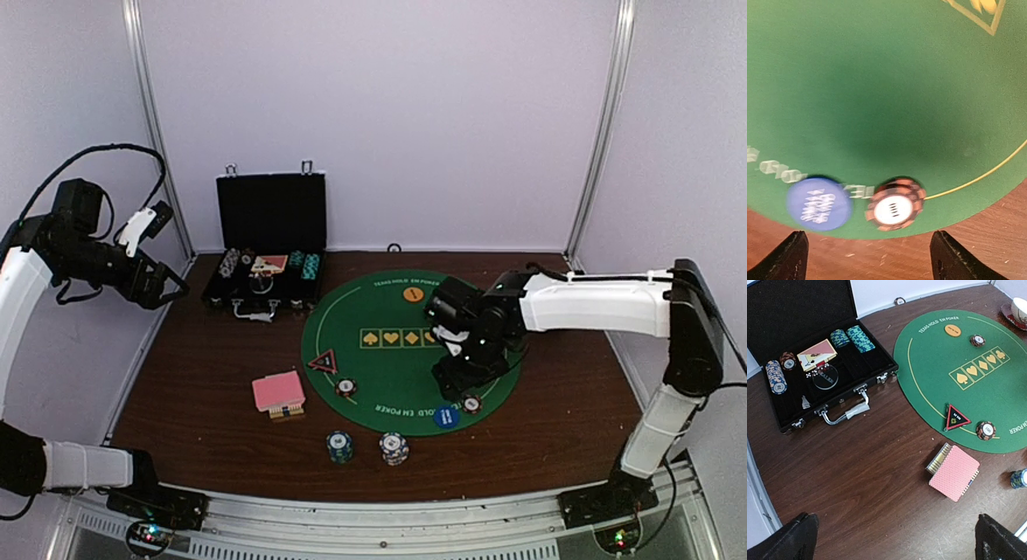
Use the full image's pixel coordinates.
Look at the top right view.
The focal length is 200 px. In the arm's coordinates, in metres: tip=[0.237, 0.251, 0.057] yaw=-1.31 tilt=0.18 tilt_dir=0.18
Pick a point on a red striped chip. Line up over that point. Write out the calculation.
Red striped chip: pixel (895, 204)
Going straight down, the gripper lands at: (867, 200)
Error right in the image ≈ 0.020 m
Error up in the image ≈ -0.003 m
Image right, in the arm's axes = (cos(yaw), sin(yaw)) = (cos(-1.31), sin(-1.31)) = (0.258, -0.966)
Image up, in the arm's axes = (-sin(yaw), cos(yaw)) = (0.966, 0.258)
Move = error right · image right + error up · image up = 0.020 · (0.258, -0.966) + (-0.003) · (0.966, 0.258) = (0.002, -0.020) m
New position = tip + move = (0.237, 0.251) + (0.002, -0.020) = (0.239, 0.231) m
Length of the move = √(0.002² + (-0.020)²) = 0.02010 m
Lined up to begin with (within 0.02 m)? 0.02010 ≥ 0.02, so no
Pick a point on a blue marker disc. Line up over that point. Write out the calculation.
Blue marker disc: pixel (819, 204)
Going straight down, the gripper lands at: (867, 200)
Error right in the image ≈ -0.035 m
Error up in the image ≈ -0.003 m
Image right, in the arm's axes = (cos(yaw), sin(yaw)) = (cos(-1.31), sin(-1.31)) = (0.258, -0.966)
Image up, in the arm's axes = (-sin(yaw), cos(yaw)) = (0.966, 0.258)
Move = error right · image right + error up · image up = -0.035 · (0.258, -0.966) + (-0.003) · (0.966, 0.258) = (-0.012, 0.033) m
New position = tip + move = (0.237, 0.251) + (-0.012, 0.033) = (0.225, 0.284) m
Length of the move = √((-0.012)² + 0.033²) = 0.035 m
Lined up to begin with (within 0.02 m)? 0.035 ≥ 0.02, so no
